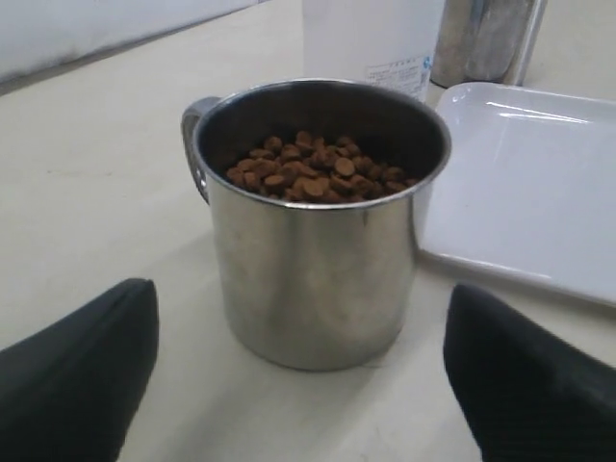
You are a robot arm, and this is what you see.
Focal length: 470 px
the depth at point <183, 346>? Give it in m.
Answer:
0.180 metres
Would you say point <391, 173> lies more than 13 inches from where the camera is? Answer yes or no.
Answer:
no
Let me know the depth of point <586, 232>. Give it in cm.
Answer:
23.0 centimetres
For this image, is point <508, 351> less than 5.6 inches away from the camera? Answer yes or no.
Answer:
yes
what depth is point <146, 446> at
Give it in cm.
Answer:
15.1 centimetres
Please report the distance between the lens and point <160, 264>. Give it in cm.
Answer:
21.6 centimetres
